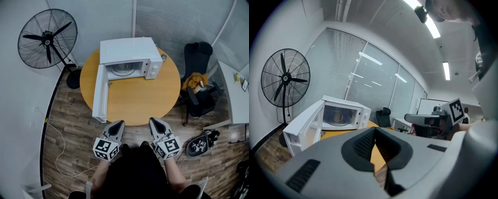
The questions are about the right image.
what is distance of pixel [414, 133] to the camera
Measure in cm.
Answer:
Roughly 17.6 cm.
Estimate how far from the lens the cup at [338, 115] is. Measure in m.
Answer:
Estimated at 0.483 m.
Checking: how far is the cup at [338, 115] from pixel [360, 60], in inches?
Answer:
It comes to 44.4 in.
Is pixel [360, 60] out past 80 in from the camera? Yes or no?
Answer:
no
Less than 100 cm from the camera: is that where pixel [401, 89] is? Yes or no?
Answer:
no
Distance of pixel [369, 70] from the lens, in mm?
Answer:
It's roughly 1184 mm from the lens.
